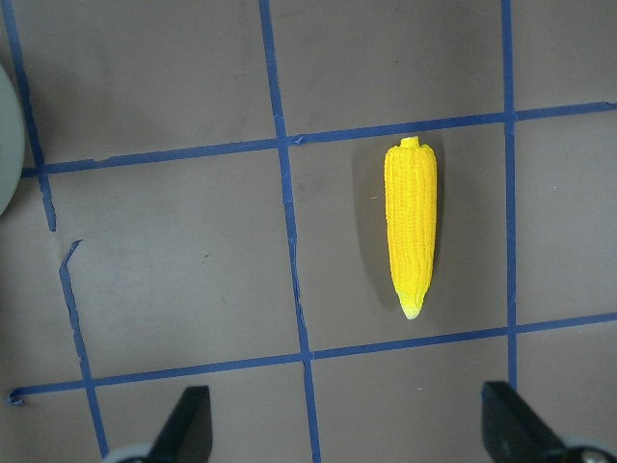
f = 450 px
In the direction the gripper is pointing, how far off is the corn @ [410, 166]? It's 27.5 cm.
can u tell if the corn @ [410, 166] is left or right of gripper I'd say right.
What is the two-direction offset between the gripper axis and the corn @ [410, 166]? Go 8.0 cm to the right and 9.3 cm up.
